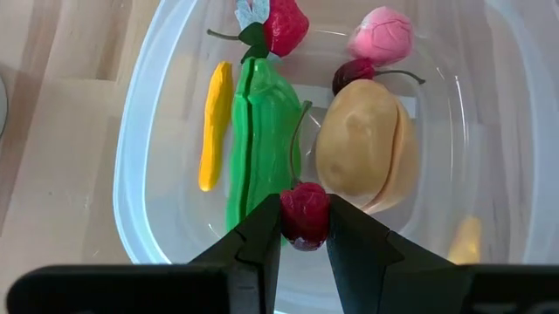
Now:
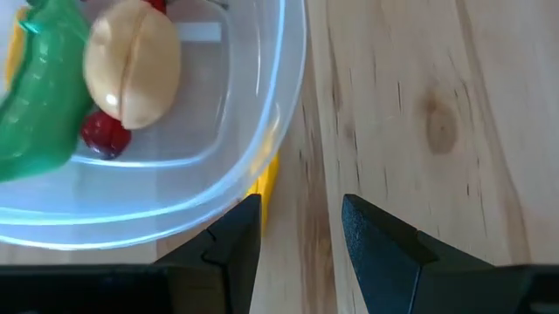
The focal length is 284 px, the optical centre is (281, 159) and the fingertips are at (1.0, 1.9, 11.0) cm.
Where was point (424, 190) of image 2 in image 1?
out of view
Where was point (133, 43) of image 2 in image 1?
[397, 135]
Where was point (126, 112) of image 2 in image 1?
[376, 206]
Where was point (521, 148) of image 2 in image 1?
out of view
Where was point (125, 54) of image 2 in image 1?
[389, 149]
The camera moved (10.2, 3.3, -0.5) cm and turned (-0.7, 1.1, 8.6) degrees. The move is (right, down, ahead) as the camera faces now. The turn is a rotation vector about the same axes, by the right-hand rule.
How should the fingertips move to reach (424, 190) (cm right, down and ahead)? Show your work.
Match in image 1: out of view, so can't triangulate
Depth ≈ 16.0 cm
Right of the camera = (x − centre x) × depth ÷ focal length = (424 − 281) × 16.0 ÷ 284 = 8.1 cm
Down from the camera = (y − centre y) × depth ÷ focal length = (190 − 159) × 16.0 ÷ 284 = 1.7 cm
From the fingertips = (right, down, depth) − fingertips = (8.1, 1.7, 16.0) − (1.0, 1.9, 11.0) = (7.1, -0.2, 5.0) cm
Between the fingers? no
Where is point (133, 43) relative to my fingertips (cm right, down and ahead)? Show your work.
Match in image 1: (397, 135)
Lens distortion: small
Without the rotation = (397, 135) rotated by (0.7, -1.1, -8.6) degrees = (386, 115)
Disparity in x = 386 − 133 = 253 px
Pixels from centre = 386 − 281 = 105 px
Depth = (focal length × move right − pixels from centre × move ahead) ÷ disparity = (284 × 10.2 − 105 × (-0.5)) ÷ 253 = (2896.8 − (-52.5)) ÷ 253 = 2949.3 ÷ 253 = 11.7 cm
Right of the camera ≈ -6.2 cm
Down from the camera ≈ -4.9 cm
From the fingertips = (right, down, depth) − fingertips = (-6.2, -4.9, 11.7) − (1.0, 1.9, 11.0) = (-7.2, -6.8, 0.7) cm
Between the fingers? no
